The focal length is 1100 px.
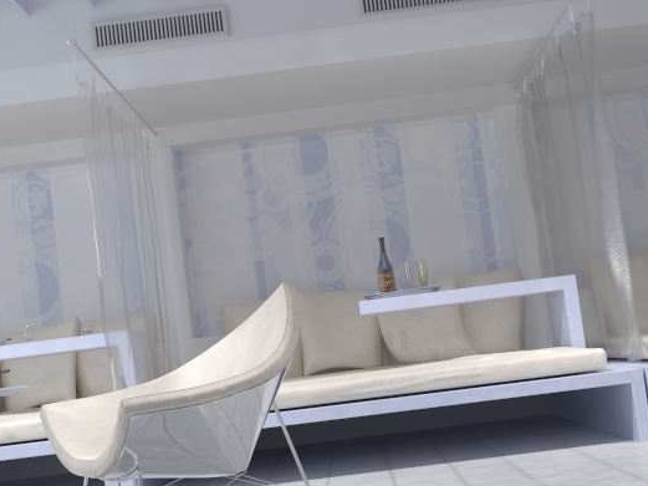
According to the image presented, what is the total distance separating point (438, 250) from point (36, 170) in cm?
256

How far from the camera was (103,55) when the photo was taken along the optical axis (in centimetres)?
576

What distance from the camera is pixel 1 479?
6558 millimetres

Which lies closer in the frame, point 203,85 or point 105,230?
point 105,230

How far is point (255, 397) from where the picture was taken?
2.97 metres

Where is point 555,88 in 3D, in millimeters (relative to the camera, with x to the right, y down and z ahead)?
(1164, -776, 5561)

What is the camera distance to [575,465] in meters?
4.04

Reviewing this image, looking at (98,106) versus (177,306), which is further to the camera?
(177,306)

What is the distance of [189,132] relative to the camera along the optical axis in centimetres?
673

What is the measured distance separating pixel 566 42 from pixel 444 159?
1.79 meters

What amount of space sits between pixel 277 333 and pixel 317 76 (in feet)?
9.52

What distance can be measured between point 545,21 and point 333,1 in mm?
1101

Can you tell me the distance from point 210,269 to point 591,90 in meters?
2.95

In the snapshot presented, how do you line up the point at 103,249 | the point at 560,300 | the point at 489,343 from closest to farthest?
1. the point at 103,249
2. the point at 560,300
3. the point at 489,343

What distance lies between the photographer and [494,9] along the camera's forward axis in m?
5.74

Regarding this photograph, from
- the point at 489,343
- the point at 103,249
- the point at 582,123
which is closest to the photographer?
the point at 103,249

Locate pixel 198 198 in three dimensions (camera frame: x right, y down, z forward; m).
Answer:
(-0.79, -0.28, 6.89)

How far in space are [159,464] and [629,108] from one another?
188 inches

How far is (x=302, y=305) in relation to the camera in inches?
254

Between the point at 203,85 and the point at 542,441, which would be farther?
the point at 203,85

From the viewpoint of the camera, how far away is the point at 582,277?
5447 mm

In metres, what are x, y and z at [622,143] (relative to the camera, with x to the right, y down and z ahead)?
(1.85, -0.62, 6.86)

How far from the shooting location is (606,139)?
473 centimetres
